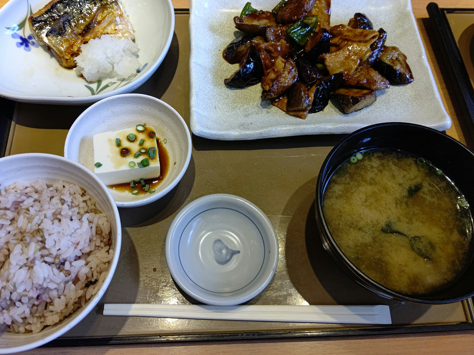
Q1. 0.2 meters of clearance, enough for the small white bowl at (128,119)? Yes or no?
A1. Yes

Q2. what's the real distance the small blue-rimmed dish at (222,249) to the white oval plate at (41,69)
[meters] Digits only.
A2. 0.230

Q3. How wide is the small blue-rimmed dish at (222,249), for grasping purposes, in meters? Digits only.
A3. 0.081

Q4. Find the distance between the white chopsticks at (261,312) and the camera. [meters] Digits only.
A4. 0.239

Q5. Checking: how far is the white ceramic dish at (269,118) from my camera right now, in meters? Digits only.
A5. 0.304

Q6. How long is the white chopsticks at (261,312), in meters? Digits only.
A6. 0.195

